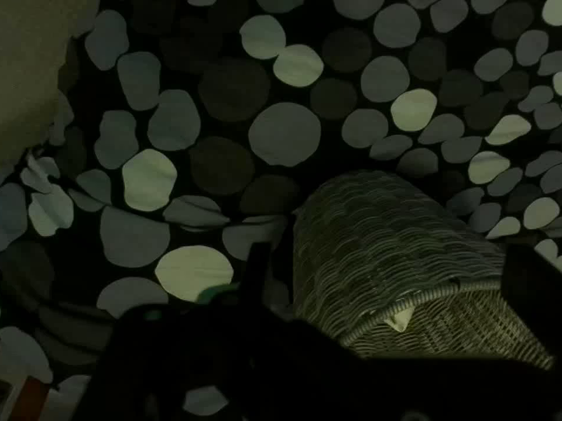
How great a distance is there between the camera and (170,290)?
2.026 feet

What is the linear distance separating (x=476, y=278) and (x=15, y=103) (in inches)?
47.43

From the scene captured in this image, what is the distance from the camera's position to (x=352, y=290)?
1.163ft

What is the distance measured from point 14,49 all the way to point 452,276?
1152mm

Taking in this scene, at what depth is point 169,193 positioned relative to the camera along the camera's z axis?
21.59 inches

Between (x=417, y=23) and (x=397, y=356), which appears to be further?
(x=397, y=356)

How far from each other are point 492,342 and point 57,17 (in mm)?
1125

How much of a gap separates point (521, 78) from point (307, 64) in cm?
26.1

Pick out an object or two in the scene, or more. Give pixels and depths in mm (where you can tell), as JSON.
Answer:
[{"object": "basket", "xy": [383, 234], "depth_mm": 402}, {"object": "white cloth", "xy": [400, 318]}]

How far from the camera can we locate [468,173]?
0.573 m

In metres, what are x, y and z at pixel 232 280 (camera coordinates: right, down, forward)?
(-0.068, 0.101, 0.618)

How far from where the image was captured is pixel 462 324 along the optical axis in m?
0.533

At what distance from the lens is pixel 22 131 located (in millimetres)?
1180

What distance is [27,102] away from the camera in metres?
1.137

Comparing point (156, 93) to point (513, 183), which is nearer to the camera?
point (156, 93)

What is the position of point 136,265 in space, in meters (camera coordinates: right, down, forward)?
(-0.196, 0.074, 0.595)

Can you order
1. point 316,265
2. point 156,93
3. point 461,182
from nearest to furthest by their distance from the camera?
point 316,265
point 156,93
point 461,182

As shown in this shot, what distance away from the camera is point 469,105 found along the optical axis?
514 mm
